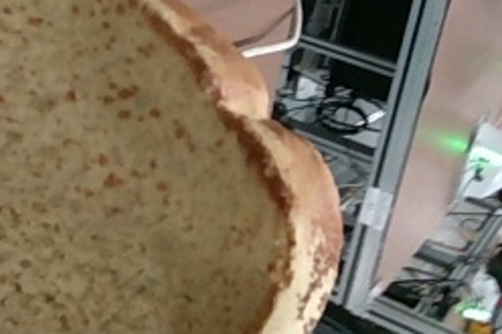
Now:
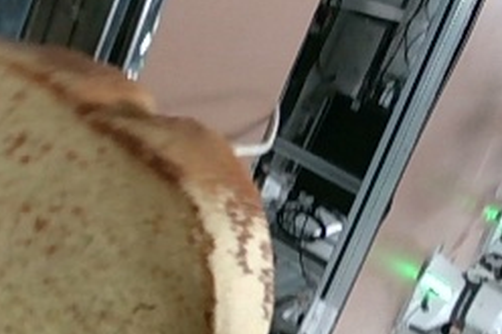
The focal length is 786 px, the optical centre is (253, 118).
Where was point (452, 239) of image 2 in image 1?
[496, 106]
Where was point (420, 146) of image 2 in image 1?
[450, 17]
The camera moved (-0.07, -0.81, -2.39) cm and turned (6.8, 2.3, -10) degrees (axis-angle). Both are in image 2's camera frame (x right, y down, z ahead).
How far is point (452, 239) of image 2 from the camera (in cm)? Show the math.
Match in image 1: (496, 106)
Lens distortion: small
With the camera's turn undone = (496, 106) rotated by (-6.8, -2.3, 10) degrees = (454, 238)
Shift in x = 454 - 452 = 2 px, too small to triangulate
Depth by eye ~ 228.6 cm
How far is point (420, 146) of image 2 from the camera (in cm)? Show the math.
Match in image 1: (450, 17)
Lens distortion: small
With the camera's turn undone = (450, 17) rotated by (-6.8, -2.3, 10) degrees = (422, 143)
Shift in y = 143 - 146 = -3 px, too small to triangulate
Depth by eye ~ 147.2 cm
